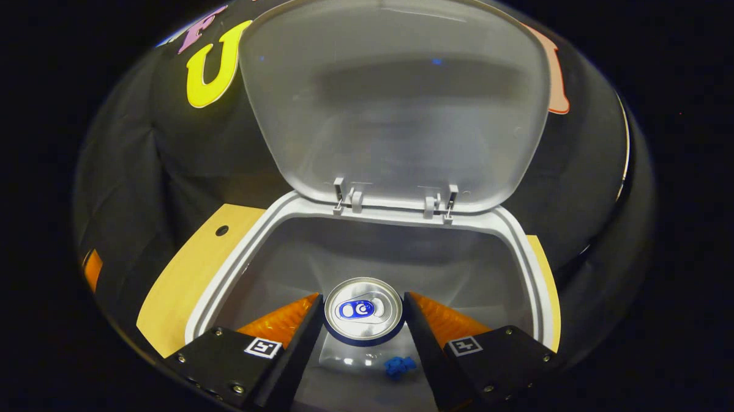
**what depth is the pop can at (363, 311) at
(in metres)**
Approx. 0.121 m

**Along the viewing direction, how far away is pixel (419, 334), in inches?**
Approx. 3.8 in

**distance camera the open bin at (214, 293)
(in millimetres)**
Approx. 89 mm

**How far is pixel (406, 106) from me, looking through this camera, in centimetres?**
Approx. 9.7 cm

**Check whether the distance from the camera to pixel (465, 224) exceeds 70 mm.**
Yes

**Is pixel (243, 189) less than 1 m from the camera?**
Yes

